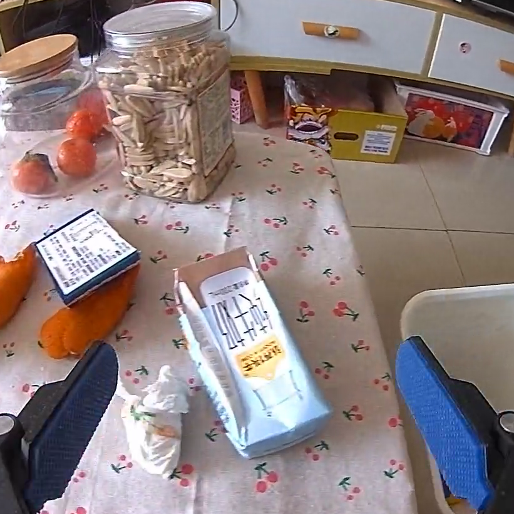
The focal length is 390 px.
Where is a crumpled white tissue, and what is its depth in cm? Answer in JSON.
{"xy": [156, 420], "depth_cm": 18.1}
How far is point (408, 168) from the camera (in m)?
0.874
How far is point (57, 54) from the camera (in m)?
0.259
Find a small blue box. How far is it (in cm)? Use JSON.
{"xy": [87, 254], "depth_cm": 23.5}
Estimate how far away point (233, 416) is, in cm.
18.1
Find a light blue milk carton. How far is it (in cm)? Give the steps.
Location: (246, 335)
Opposite edges: (200, 375), (289, 331)
Size in pixels = sqrt((289 - 200)**2 + (375 - 331)**2) = 99 px
Actual size ~ 5.4 cm
Distance from the camera = focal length * actual size / size in pixels = 390 * 5.4 / 99 = 21.3 cm
